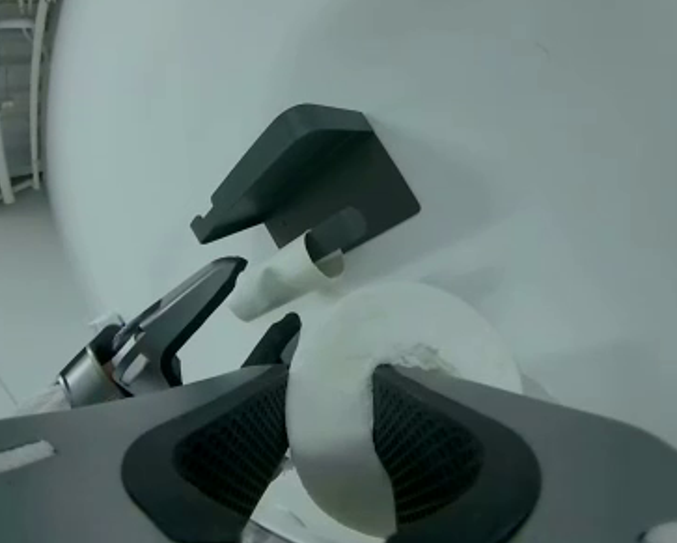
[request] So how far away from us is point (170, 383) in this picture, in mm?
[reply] 165 mm.
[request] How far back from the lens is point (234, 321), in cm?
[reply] 44.0 cm.
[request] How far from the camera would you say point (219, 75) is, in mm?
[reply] 262 mm.
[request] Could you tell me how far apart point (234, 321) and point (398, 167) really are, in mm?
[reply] 354 mm.
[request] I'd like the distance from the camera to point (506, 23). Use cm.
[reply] 12.8 cm.
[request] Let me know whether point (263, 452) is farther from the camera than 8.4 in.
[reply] No.
